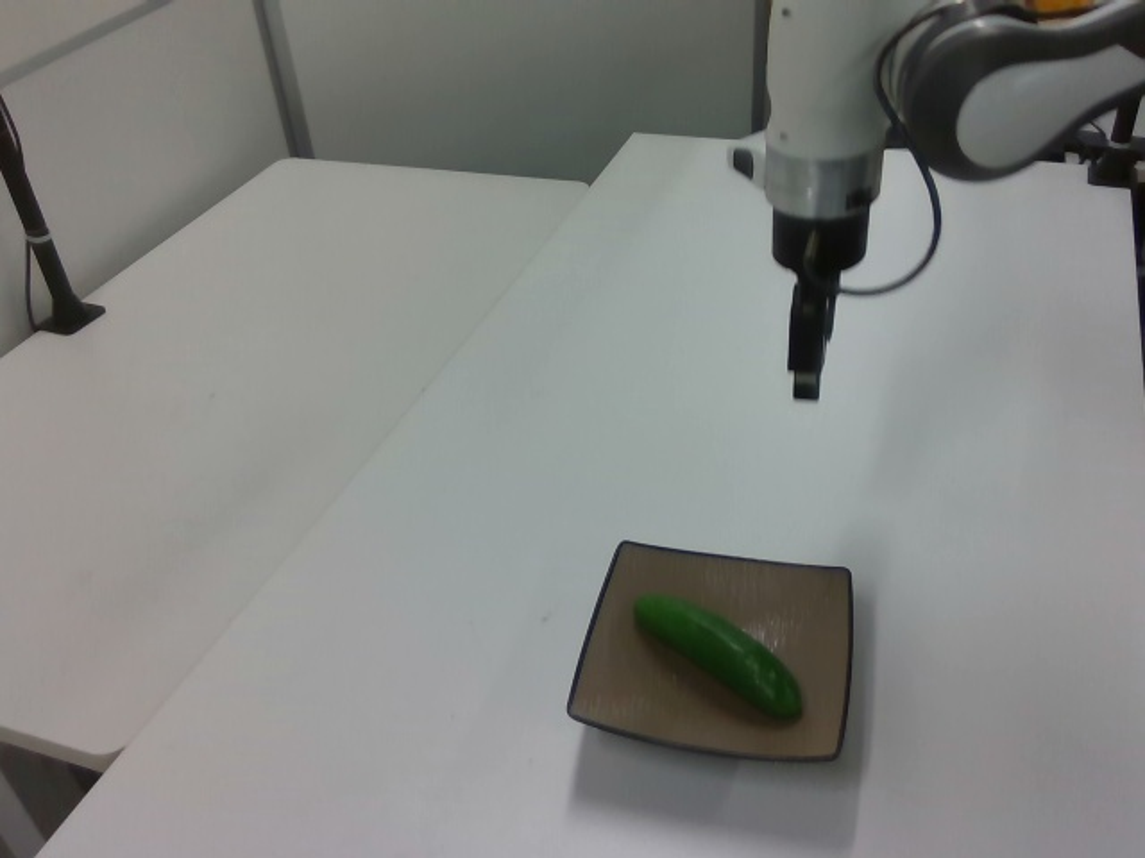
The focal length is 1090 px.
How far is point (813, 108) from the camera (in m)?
0.779
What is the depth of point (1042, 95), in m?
0.685
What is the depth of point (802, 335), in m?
0.868
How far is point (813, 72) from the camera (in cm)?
76.2
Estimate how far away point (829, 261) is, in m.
0.859
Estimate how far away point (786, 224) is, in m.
0.856
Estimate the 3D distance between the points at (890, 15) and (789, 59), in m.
0.073
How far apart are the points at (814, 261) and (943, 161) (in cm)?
15.5
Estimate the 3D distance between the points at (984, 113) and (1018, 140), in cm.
3.2
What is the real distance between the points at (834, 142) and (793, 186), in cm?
4.6
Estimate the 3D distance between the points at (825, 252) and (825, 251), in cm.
0.2
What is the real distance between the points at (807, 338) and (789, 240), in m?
0.079
